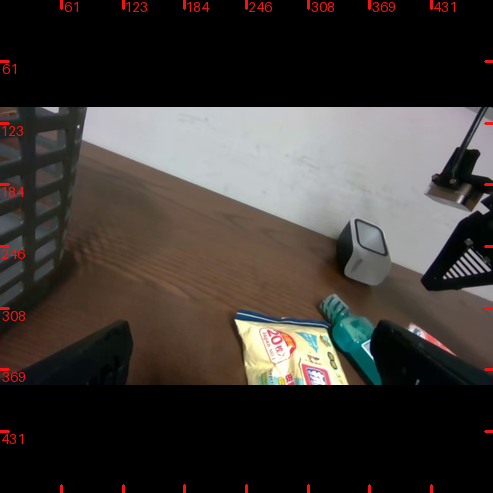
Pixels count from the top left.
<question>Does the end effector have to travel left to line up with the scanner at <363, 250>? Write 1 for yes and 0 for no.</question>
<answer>0</answer>
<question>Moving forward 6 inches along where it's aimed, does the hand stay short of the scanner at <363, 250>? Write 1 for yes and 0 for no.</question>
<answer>1</answer>
